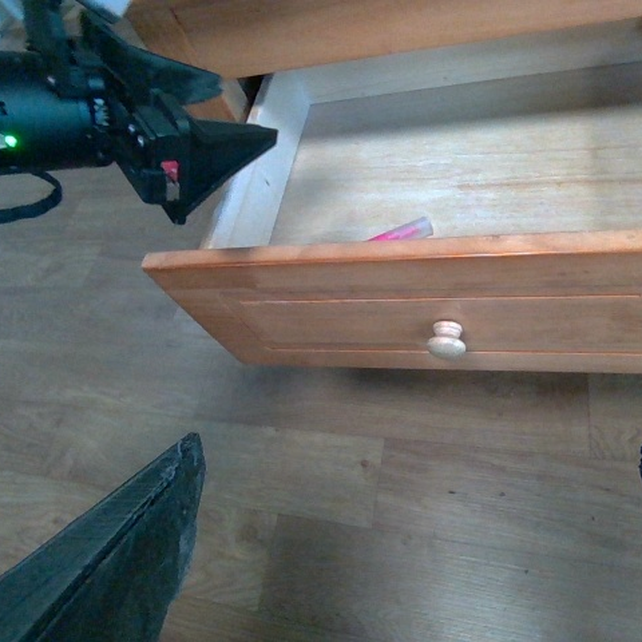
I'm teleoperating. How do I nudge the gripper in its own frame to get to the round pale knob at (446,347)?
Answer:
Right by 4.0 cm, down by 10.9 cm, forward by 20.9 cm.
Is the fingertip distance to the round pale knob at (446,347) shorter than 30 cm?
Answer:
Yes.
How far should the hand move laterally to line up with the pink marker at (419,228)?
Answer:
Right by 3.1 cm.
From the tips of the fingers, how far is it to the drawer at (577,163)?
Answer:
39.0 cm.
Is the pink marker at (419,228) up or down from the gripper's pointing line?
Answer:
Down.
